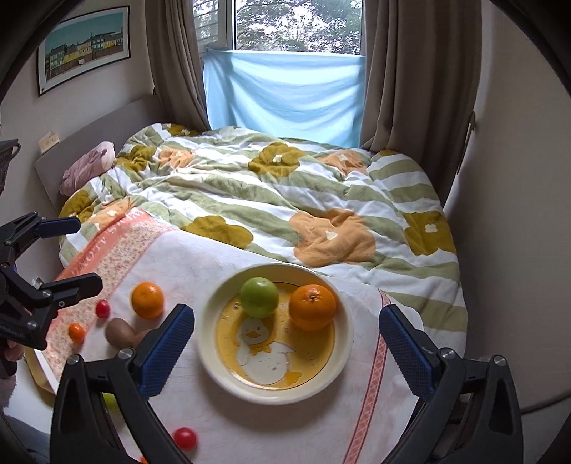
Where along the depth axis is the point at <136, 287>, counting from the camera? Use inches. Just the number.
10.7
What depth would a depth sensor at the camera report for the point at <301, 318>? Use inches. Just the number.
10.0
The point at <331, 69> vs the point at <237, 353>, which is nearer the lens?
point at <237, 353>
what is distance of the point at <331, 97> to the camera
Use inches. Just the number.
43.6
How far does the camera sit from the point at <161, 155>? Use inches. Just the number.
38.6
